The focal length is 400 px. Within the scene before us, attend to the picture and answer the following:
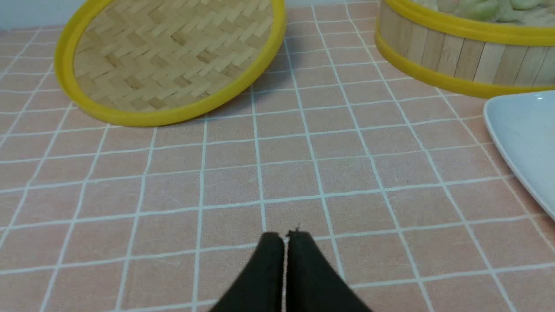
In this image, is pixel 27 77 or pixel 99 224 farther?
pixel 27 77

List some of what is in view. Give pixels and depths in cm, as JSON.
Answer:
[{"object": "plate", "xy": [527, 139], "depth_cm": 34.3}]

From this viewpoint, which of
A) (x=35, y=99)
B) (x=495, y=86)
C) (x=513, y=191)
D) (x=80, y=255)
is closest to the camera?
(x=80, y=255)

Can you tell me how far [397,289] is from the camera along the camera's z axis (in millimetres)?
255

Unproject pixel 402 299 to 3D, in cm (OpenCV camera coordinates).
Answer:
(7.8, 9.0, 24.9)

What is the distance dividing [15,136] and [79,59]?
118 millimetres

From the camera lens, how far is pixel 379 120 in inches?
15.17

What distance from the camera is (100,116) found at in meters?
0.393

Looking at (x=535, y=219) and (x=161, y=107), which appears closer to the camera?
(x=535, y=219)

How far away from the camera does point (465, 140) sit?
0.357 metres

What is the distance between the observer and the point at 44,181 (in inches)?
13.31

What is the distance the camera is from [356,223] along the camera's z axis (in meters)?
0.294

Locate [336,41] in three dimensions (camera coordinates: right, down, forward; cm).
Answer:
(7.4, -14.4, 50.6)

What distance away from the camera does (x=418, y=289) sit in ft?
0.835

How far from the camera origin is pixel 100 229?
0.299 meters

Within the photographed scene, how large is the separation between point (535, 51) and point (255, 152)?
26.6 centimetres

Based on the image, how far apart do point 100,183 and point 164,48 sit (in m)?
0.201

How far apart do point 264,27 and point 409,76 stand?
0.544 ft
